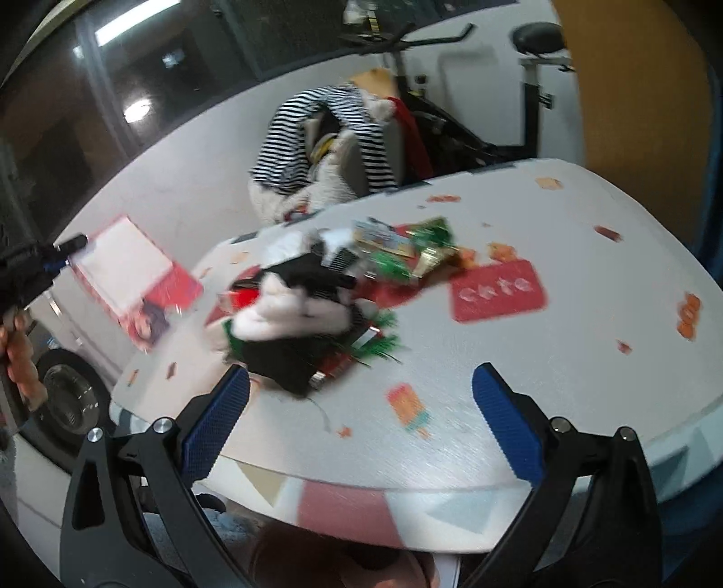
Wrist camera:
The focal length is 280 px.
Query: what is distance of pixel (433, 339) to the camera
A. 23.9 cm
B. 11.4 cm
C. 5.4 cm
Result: A
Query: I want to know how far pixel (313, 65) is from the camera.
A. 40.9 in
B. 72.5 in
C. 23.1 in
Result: A
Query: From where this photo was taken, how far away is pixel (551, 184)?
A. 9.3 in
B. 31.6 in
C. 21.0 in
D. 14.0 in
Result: D
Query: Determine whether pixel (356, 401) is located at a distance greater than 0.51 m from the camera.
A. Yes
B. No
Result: B
